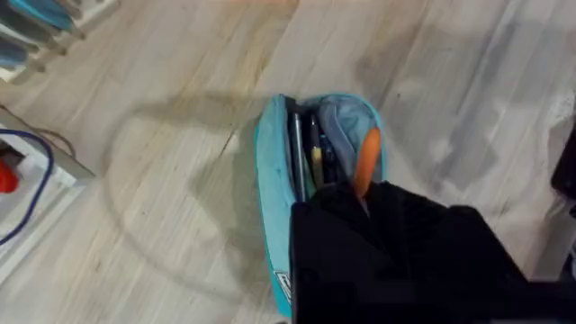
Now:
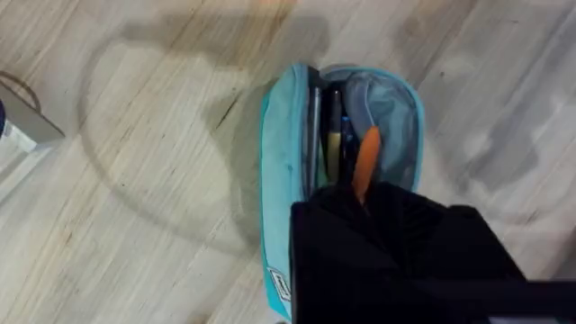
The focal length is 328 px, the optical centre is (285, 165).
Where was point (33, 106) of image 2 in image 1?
[69, 154]
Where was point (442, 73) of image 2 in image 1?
[398, 94]
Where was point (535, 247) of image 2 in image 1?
[514, 236]
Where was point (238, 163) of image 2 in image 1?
[240, 185]
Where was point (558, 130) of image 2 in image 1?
[507, 130]
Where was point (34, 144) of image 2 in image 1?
[74, 180]
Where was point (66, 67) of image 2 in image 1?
[96, 121]
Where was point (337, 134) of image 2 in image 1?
[318, 149]
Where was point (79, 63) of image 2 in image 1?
[106, 116]
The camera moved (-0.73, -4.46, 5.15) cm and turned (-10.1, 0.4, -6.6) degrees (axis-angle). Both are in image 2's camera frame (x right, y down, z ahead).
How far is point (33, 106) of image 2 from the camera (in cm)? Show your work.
In image 1: (69, 154)
Lens distortion: small
With the camera's turn undone = (69, 154) rotated by (10.1, -0.4, 6.6) degrees = (66, 69)
Parallax in y = 69 - 106 = -37 px
Pixels from centre = 69 - 165 = -96 px
Depth = (focal length · move down - pixels from centre · move ahead) / parallax = (328 · (-4.46) - (-96) · 5.15) / (-37) = (-1462.88 - (-494.4)) / (-37) = -968.48 / (-37) = 26.2 cm
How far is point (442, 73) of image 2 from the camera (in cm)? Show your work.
In image 1: (398, 94)
Lens distortion: small
With the camera's turn undone = (398, 94) rotated by (10.1, -0.4, 6.6) degrees = (413, 45)
Parallax in x = 413 - 442 = -29 px
Pixels from centre = 413 - 285 = 128 px
Depth = (focal length · move right - pixels from centre · move ahead) / parallax = (328 · (-0.73) - 128 · 5.15) / (-29) = (-239.44 - 659.2) / (-29) = -898.64 / (-29) = 31.0 cm
